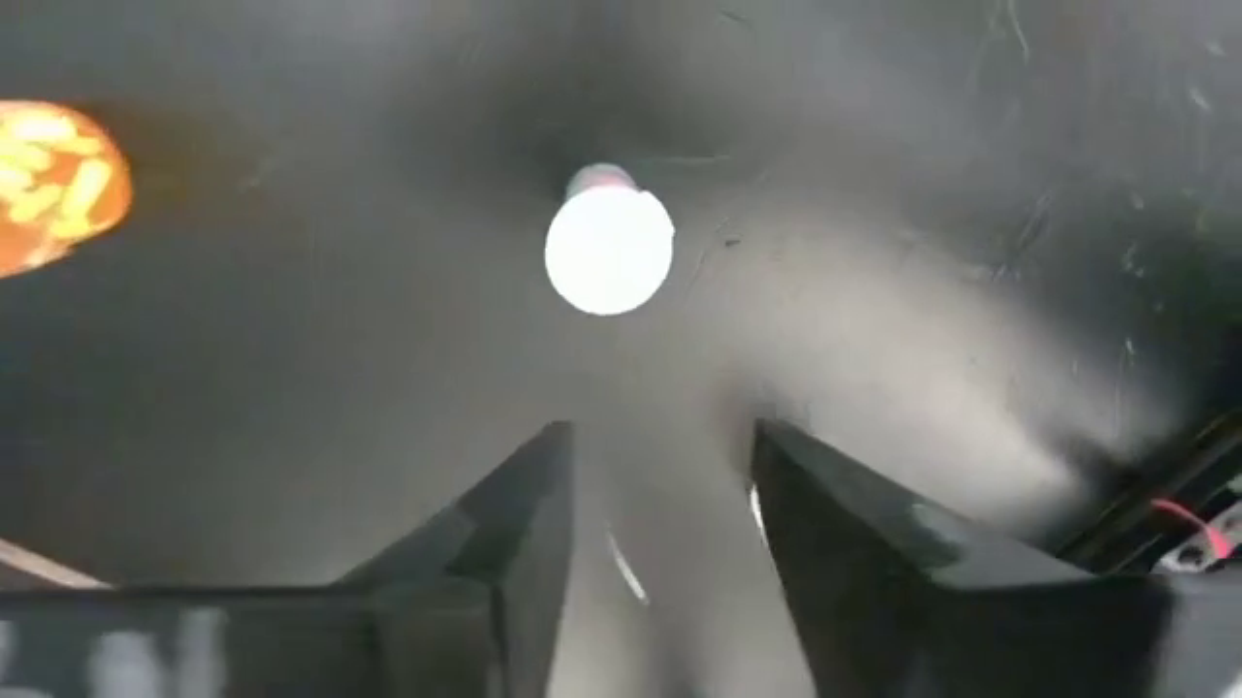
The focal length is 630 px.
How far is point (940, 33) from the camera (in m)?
0.176
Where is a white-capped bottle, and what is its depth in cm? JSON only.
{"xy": [606, 247], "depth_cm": 12.7}
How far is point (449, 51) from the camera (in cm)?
17.9
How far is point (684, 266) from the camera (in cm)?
20.4
